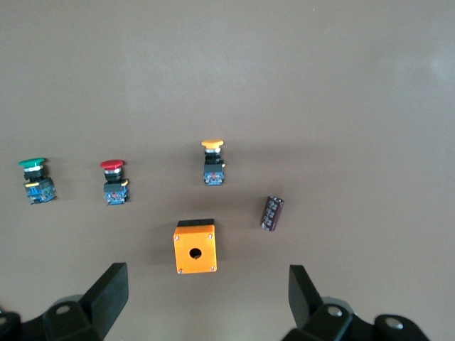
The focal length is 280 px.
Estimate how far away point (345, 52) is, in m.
0.477
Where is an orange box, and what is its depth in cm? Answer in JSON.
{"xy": [195, 246], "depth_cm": 48.7}
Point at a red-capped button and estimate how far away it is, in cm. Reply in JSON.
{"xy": [109, 165], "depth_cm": 47.8}
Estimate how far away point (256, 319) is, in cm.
60.2
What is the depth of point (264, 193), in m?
0.533
